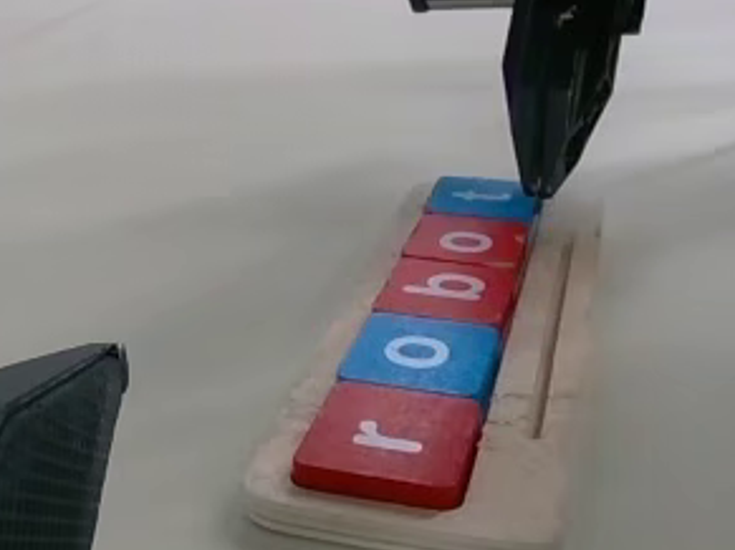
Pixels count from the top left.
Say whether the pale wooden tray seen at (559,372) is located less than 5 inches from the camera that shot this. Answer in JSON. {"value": false}
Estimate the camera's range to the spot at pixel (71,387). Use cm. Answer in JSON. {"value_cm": 9}
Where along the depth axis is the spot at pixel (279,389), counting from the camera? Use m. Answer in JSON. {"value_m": 0.22}
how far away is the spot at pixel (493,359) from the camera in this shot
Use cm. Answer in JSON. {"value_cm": 21}
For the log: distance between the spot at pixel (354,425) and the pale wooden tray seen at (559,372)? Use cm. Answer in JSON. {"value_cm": 5}
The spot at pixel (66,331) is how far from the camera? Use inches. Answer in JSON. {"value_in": 10}
